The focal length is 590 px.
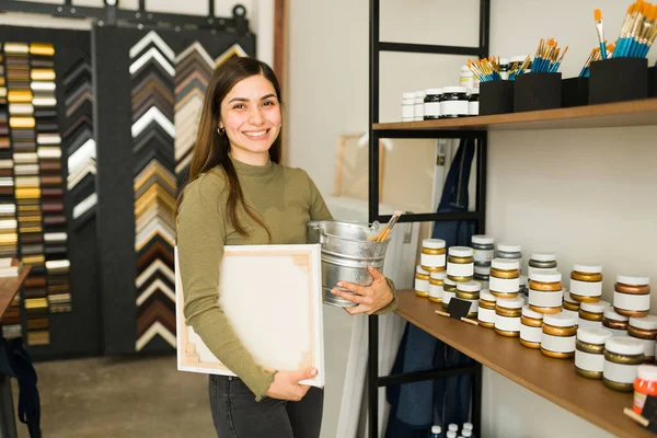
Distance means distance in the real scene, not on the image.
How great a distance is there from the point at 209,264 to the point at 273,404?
1.28ft

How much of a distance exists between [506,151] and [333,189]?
1.33 metres

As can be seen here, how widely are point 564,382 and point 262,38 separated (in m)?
3.27

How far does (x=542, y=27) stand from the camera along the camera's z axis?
5.55 ft

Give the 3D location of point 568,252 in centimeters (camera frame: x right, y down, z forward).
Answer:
(67, 9, 164)

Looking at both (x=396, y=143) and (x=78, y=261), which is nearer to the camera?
(x=396, y=143)

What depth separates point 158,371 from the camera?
12.3 ft

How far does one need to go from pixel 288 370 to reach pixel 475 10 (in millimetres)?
1398

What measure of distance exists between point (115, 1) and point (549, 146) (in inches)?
129

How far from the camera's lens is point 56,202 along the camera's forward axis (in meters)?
3.77

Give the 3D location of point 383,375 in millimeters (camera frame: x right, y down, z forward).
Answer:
(194, 548, 2061)

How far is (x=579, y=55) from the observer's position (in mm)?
1560

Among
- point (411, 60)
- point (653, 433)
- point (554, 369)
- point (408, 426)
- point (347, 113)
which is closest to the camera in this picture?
point (653, 433)

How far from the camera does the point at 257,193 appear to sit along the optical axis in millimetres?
1456

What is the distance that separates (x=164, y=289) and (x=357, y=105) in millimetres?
1904

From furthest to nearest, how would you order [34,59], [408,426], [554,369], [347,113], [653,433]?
[34,59]
[347,113]
[408,426]
[554,369]
[653,433]

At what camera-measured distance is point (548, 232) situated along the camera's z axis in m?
1.71

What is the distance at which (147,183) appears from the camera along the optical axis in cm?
374

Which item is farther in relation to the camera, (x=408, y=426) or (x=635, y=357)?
(x=408, y=426)

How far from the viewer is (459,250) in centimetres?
169

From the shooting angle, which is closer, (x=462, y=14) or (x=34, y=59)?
(x=462, y=14)

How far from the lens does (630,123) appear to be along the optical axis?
1.27 meters

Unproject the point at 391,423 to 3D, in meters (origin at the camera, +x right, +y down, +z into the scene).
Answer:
(0.22, 0.72, 2.08)
